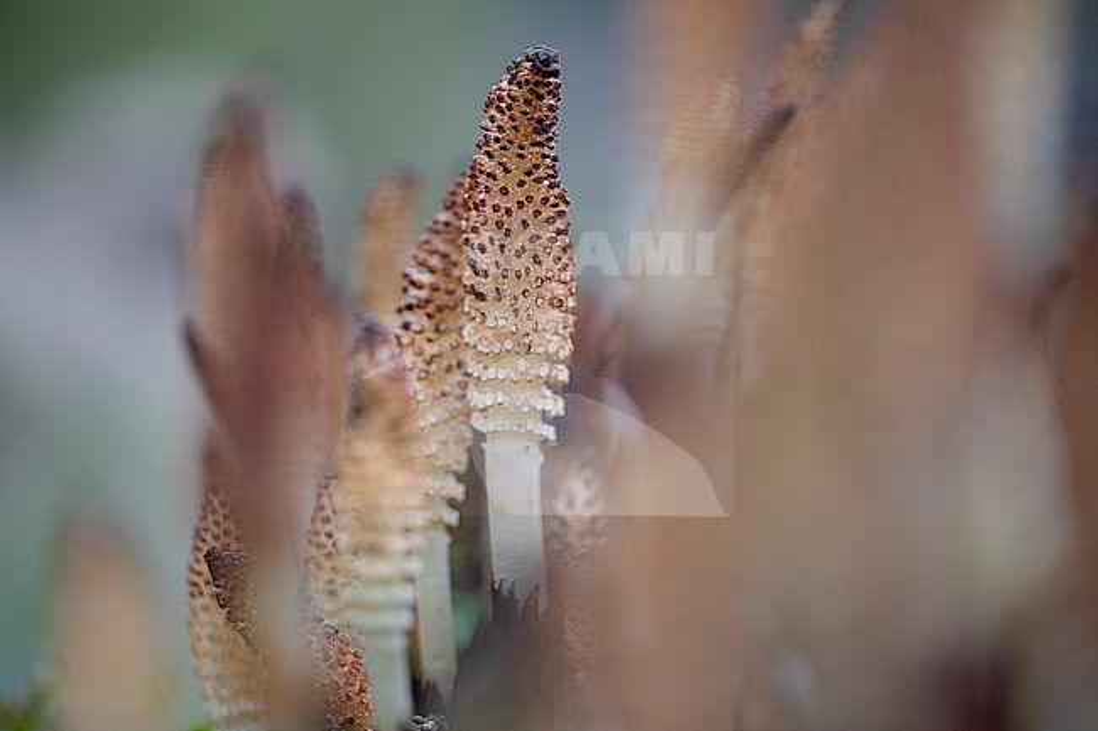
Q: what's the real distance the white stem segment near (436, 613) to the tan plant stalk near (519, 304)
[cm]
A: 4.7 centimeters
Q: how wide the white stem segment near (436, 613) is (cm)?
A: 0.5 centimeters
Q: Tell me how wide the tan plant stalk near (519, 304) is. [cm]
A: 1.4 centimeters
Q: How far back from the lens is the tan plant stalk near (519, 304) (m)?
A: 0.203 meters
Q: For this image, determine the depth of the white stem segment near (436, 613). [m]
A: 0.216 meters
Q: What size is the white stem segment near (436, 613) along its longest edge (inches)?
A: 1.0 inches
